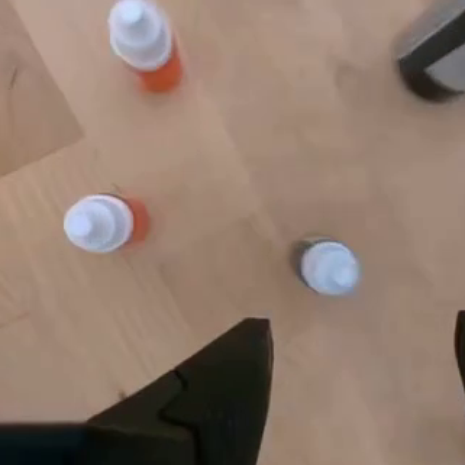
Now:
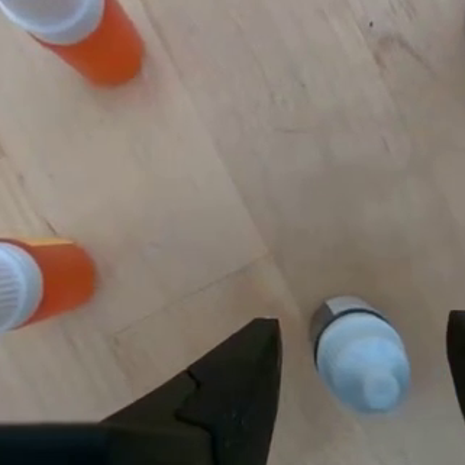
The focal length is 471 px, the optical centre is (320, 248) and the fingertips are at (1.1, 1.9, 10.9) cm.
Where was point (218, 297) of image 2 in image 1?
[231, 236]
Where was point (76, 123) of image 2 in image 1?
[133, 116]
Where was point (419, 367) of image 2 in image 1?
[365, 270]
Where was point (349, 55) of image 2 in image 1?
[317, 76]
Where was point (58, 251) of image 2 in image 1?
[136, 203]
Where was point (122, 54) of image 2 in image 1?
[172, 73]
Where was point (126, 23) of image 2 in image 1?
[177, 55]
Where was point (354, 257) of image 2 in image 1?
[319, 209]
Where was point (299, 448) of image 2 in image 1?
[288, 330]
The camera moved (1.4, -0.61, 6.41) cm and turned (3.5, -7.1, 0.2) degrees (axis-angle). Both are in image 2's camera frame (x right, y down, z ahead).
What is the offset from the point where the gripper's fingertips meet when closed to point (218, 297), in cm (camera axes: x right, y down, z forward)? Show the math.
Match in image 1: (231, 236)
Lens distortion: small
With the camera's turn undone = (231, 236) rotated by (-3.5, 7.1, -0.2) degrees = (290, 265)
Disparity in x = 290 - 218 = 72 px
Pixels from centre = 290 - 320 = -30 px
Depth = (focal length * move right - pixels from centre * move ahead) / disparity = (471 * 1.4 - (-30) * 6.41) / 72 = (659.4 - (-192.3)) / 72 = 851.7 / 72 = 11.8 cm
Right of the camera = (x - centre x) * depth / focal length = (218 - 320) * 11.8 / 471 = -2.6 cm
Down from the camera = (y - centre y) * depth / focal length = (297 - 248) * 11.8 / 471 = 1.2 cm
Offset = (right, down, depth) - fingertips = (-2.6, 1.2, 11.8) - (1.1, 1.9, 10.9) = (-3.7, -0.7, 0.9) cm
If I closed now, would that point be between the fingertips? maybe
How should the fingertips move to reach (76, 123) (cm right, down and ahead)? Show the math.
Match in image 1: (133, 116)
Lens distortion: small
With the camera's turn undone = (133, 116) rotated by (-3.5, 7.1, -0.2) degrees = (200, 152)
Disparity in x = 200 - 76 = 124 px
Pixels from centre = 200 - 320 = -120 px
Depth = (focal length * move right - pixels from centre * move ahead) / disparity = (471 * 1.4 - (-120) * 6.41) / 124 = (659.4 - (-769.2)) / 124 = 1428.6 / 124 = 11.5 cm
Right of the camera = (x - centre x) * depth / focal length = (76 - 320) * 11.5 / 471 = -6.0 cm
Down from the camera = (y - centre y) * depth / focal length = (123 - 248) * 11.5 / 471 = -3.1 cm
Offset = (right, down, depth) - fingertips = (-6.0, -3.1, 11.5) - (1.1, 1.9, 10.9) = (-7.1, -5.0, 0.6) cm
If I closed now, would that point be between the fingertips? no
